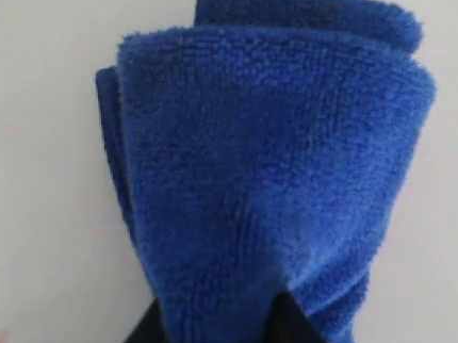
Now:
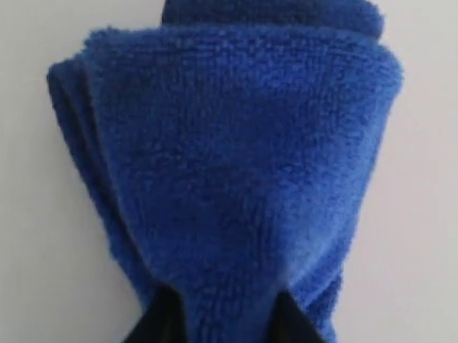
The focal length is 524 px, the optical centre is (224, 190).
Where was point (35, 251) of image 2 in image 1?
hidden
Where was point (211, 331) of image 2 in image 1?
on the gripper
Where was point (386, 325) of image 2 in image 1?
out of view
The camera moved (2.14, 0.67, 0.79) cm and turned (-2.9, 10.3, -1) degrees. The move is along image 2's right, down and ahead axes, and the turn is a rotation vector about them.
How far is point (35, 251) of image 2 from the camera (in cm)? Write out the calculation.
In image 1: hidden, so can't triangulate
Depth ≈ 15.4 cm
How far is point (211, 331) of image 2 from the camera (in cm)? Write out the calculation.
In image 1: it moves with the camera, so can't triangulate
Depth ≈ 9.5 cm
